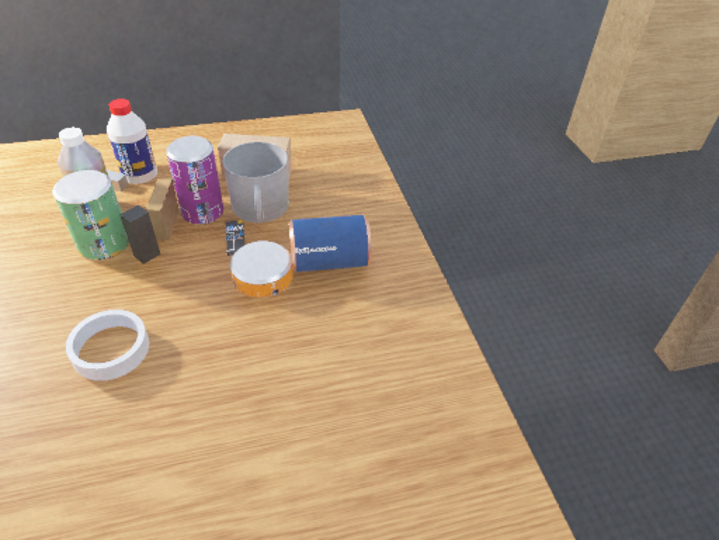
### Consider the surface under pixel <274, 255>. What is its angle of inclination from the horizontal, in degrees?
0 degrees

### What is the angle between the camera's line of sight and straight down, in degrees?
45 degrees

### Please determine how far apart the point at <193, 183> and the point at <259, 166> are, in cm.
13.6 cm

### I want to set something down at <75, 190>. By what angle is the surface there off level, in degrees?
0 degrees

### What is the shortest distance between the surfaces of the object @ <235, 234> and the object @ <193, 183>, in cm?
2.1 cm

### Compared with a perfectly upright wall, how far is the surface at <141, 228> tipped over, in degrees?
0 degrees

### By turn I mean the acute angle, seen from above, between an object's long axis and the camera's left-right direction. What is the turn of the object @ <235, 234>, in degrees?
79 degrees

